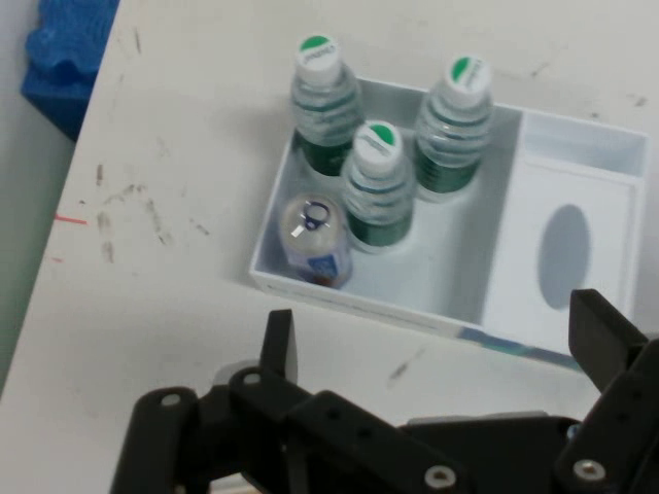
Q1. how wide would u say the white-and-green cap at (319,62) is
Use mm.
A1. 32 millimeters

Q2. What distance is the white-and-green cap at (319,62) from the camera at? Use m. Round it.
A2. 0.43 meters

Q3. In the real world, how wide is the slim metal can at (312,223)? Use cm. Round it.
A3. 5 centimeters

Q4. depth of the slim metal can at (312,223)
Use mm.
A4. 462 millimeters

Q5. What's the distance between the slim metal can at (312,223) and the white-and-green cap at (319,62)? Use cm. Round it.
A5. 11 centimeters

